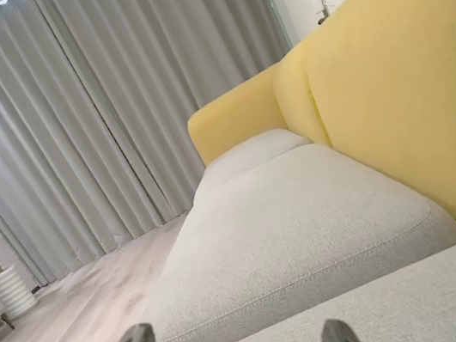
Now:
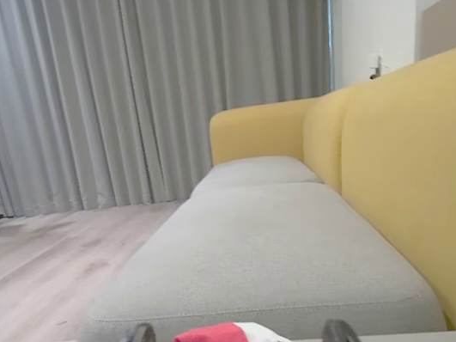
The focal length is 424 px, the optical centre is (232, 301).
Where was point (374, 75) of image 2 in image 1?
[322, 18]
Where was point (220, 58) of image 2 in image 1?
[174, 64]
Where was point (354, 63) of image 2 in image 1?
[301, 13]
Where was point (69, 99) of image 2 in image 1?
[55, 159]
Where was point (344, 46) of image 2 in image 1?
[286, 1]
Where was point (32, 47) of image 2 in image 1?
[5, 126]
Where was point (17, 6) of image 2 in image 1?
out of view
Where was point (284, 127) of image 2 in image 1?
[258, 103]
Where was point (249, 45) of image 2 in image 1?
[196, 39]
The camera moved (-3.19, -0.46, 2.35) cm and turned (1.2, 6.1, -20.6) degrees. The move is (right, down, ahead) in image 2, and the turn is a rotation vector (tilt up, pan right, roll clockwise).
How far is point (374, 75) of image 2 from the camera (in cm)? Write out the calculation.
Same point in image 1: (322, 18)
Lens distortion: too large to triangulate
Depth ≈ 207.1 cm
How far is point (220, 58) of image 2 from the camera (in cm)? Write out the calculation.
Same point in image 1: (174, 64)
Lens distortion: small
Corrected for the turn = (174, 64) rotated by (-1.2, -6.1, 20.6) degrees = (215, 60)
Parallax in x = 215 − 220 = -5 px, too small to triangulate
Depth ≈ 326.0 cm
